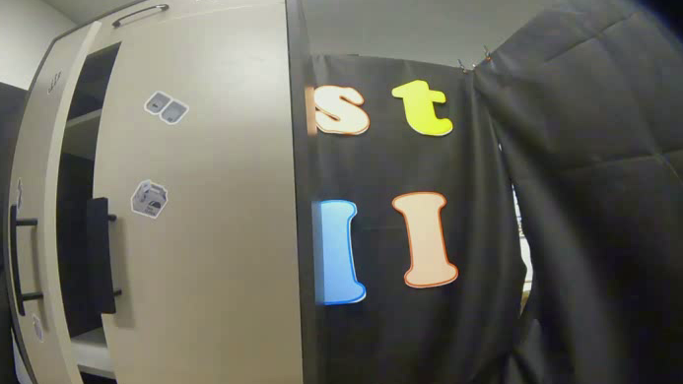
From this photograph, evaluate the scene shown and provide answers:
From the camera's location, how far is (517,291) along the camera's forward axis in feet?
2.742

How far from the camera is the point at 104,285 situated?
24.6 centimetres

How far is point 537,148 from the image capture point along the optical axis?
30.45 inches

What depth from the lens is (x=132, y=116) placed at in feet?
1.027

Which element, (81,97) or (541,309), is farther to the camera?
(541,309)

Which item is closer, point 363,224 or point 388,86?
point 363,224

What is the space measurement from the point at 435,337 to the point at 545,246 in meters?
0.443

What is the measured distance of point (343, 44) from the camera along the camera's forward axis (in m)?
1.137

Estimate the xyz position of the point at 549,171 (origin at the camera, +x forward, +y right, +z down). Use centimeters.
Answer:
(73.2, 57.2, -10.1)

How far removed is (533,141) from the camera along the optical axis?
78.8 cm

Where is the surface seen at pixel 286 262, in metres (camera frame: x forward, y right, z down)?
(0.310, -0.056, 0.082)

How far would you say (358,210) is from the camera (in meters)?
0.855

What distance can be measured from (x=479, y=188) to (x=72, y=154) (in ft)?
3.556

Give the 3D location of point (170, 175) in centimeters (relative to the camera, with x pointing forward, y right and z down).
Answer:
(30.6, -18.2, -2.8)

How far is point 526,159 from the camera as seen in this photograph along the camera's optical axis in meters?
0.835

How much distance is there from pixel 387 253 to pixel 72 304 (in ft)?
2.601

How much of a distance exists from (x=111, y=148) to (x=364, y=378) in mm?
854

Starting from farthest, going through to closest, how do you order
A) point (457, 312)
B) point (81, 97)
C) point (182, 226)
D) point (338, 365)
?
point (457, 312) > point (338, 365) > point (81, 97) > point (182, 226)

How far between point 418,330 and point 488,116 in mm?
844

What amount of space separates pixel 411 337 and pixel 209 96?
0.820m

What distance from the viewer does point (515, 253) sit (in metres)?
0.866

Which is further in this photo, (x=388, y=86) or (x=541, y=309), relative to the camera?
(x=388, y=86)

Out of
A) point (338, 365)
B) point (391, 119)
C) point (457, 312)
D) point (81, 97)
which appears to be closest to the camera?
point (81, 97)
